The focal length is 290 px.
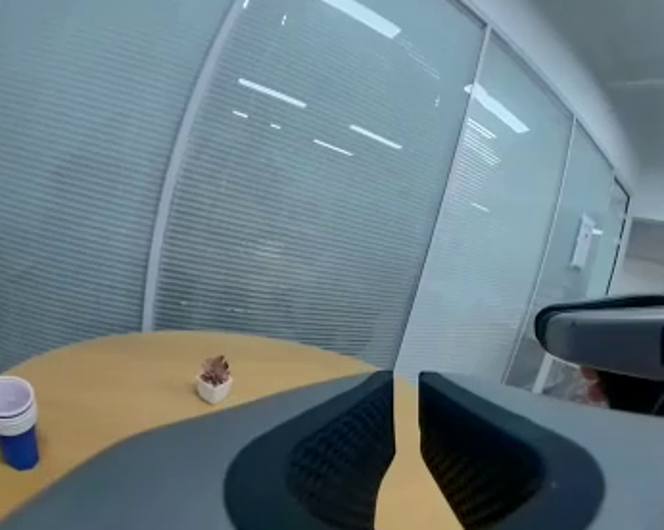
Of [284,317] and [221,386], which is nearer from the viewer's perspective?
[221,386]

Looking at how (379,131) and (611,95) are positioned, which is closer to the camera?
(379,131)

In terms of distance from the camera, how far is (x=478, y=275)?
1526 mm

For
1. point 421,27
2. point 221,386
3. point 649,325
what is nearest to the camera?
point 649,325

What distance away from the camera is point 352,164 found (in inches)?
44.42

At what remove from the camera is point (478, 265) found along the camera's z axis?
1.508 meters

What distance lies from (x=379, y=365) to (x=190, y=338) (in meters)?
0.947

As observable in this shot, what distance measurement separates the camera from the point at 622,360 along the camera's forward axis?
3.57 inches

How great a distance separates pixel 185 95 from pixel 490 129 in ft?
4.727

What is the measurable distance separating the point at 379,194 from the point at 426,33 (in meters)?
0.826

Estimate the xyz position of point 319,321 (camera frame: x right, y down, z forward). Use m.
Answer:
(-0.056, 0.242, 1.260)

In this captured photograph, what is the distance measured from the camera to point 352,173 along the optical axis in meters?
1.139

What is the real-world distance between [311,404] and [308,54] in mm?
1202

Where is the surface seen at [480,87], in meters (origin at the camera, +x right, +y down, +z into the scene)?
(0.750, -0.951, 1.221)

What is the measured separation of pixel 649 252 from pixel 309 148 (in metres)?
4.490

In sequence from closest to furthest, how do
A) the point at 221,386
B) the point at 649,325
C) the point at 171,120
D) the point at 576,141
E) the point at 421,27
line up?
the point at 649,325, the point at 221,386, the point at 171,120, the point at 421,27, the point at 576,141

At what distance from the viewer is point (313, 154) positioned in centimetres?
107.1

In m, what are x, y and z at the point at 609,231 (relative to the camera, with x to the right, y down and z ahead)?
(2.998, -0.308, 2.234)

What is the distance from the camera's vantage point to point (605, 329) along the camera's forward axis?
0.096 metres

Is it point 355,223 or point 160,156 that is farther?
point 355,223

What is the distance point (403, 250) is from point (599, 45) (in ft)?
9.278

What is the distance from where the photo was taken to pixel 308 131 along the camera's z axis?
1040 millimetres

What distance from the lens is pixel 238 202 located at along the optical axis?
1.034 m
